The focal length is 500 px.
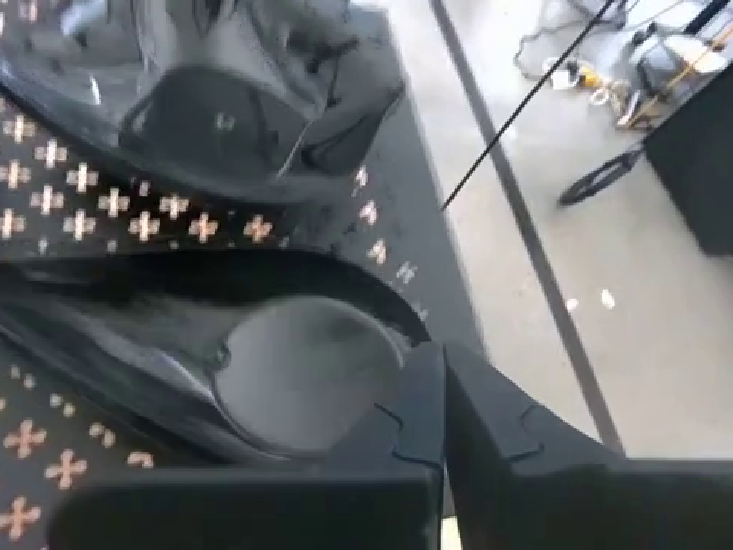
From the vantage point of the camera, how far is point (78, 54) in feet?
0.451

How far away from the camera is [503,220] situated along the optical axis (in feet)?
5.225

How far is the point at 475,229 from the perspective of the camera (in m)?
1.531

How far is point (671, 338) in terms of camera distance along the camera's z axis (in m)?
1.602

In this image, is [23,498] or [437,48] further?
[437,48]

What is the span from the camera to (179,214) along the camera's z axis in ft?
0.494

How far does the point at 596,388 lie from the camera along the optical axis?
1.396 metres

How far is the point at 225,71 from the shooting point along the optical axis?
142mm

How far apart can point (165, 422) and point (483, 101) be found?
76.28 inches

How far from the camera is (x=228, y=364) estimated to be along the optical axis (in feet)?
0.424

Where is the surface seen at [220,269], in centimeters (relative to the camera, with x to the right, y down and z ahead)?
(-4.2, -0.2, 14.6)

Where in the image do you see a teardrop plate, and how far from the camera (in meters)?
(293, 367), 0.133 meters

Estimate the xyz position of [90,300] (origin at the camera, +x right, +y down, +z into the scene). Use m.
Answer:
(-0.070, 0.006, 0.130)

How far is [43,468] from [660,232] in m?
2.137

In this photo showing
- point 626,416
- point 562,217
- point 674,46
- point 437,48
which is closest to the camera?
point 626,416

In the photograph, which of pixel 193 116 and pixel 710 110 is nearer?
pixel 193 116

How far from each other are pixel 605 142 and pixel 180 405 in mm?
2242

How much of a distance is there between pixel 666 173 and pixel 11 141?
7.564 ft
